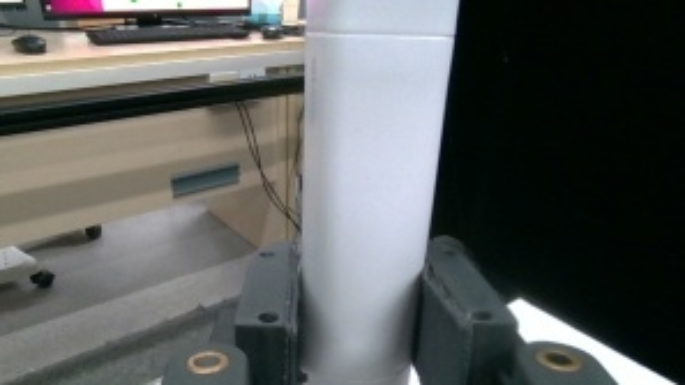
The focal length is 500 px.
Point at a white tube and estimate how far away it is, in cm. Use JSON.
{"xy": [381, 19], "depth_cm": 7.3}
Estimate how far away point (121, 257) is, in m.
1.80
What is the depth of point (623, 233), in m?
1.14
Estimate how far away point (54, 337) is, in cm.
141.3
